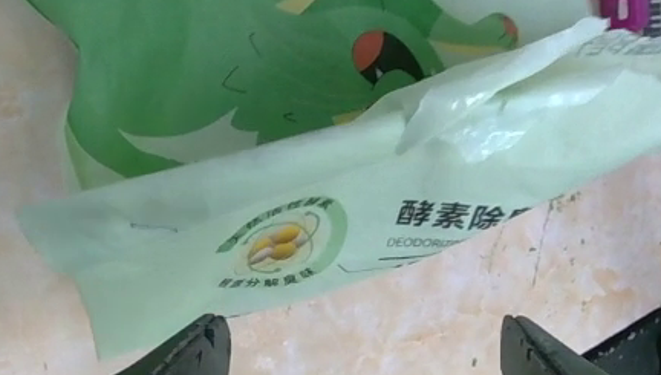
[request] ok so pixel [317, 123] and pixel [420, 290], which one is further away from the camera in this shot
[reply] pixel [420, 290]
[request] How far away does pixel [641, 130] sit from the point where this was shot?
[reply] 21.2 cm
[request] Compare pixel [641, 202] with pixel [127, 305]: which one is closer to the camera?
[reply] pixel [127, 305]
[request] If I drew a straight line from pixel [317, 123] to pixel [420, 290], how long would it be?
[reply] 13.2 cm
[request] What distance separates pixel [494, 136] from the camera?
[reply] 19.2 cm
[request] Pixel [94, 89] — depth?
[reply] 20.8 cm
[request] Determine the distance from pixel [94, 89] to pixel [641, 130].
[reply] 17.4 cm
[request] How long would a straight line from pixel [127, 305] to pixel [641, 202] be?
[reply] 36.5 cm
